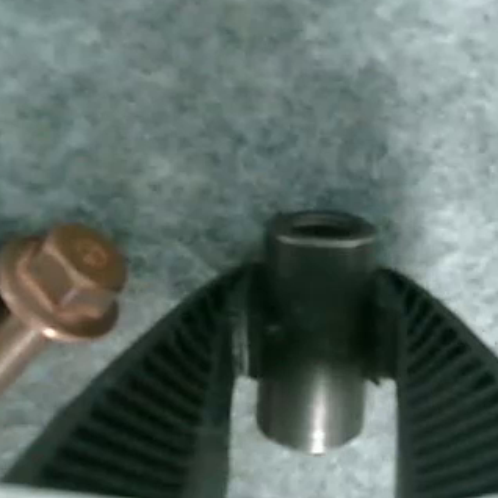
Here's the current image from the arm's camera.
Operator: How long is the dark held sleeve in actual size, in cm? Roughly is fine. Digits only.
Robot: 4
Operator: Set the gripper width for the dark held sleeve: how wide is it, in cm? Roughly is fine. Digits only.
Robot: 2
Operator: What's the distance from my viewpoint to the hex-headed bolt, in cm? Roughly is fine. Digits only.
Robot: 10
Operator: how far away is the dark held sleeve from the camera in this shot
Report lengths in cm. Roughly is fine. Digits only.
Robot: 11
